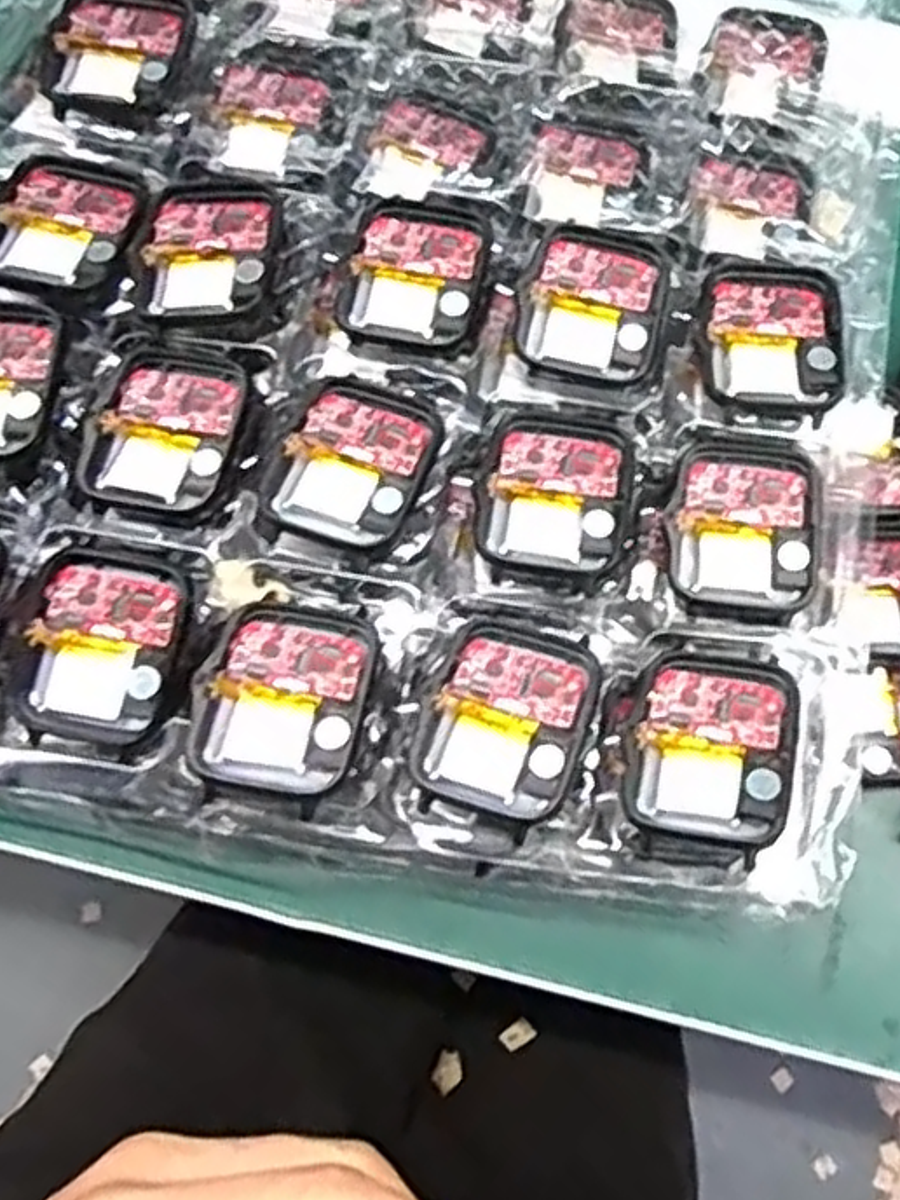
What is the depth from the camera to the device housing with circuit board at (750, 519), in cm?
26.7
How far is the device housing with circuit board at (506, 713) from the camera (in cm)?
24.3
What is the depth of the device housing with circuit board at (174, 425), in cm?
26.8
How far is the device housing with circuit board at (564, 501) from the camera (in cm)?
26.7
